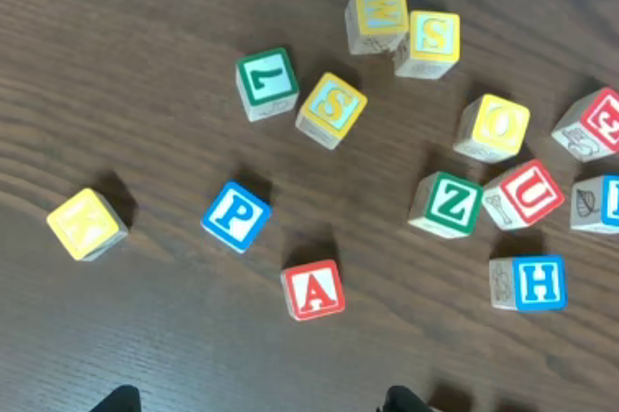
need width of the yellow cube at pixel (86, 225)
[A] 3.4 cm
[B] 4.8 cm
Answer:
[A] 3.4 cm
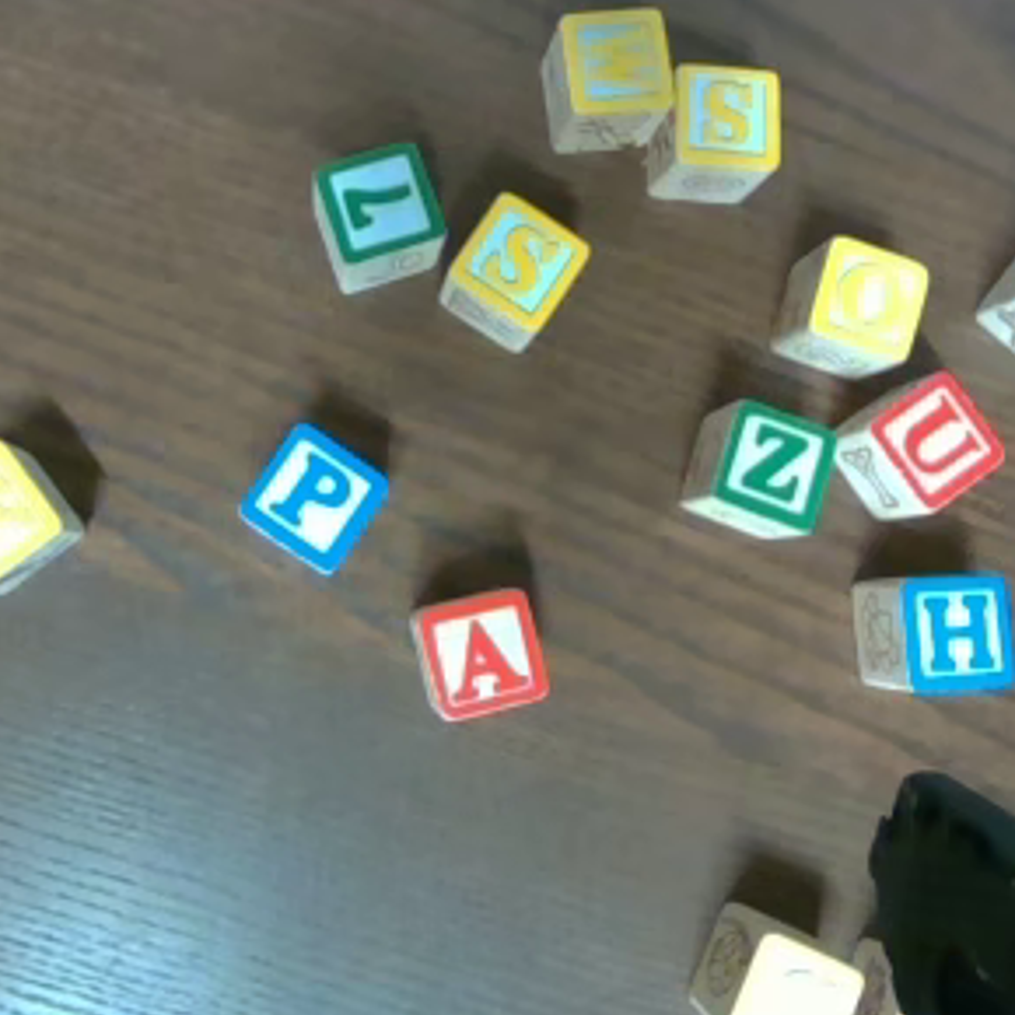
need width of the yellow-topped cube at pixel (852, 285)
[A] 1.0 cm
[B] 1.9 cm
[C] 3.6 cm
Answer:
[C] 3.6 cm
